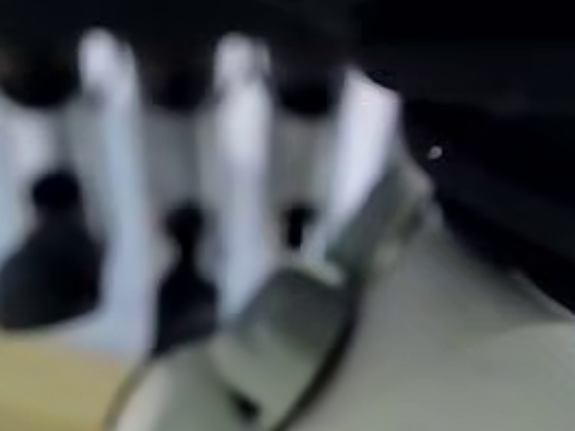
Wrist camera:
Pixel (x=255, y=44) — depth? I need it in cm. Approximately 10.7cm
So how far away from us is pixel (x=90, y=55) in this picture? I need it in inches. Approximately 4.4in
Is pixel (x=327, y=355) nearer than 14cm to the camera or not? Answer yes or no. Yes
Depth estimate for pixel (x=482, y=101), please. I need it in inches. Approximately 2.9in
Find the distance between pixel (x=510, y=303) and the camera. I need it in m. Approximately 0.078m
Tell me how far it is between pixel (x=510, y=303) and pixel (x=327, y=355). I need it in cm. Approximately 2.3cm
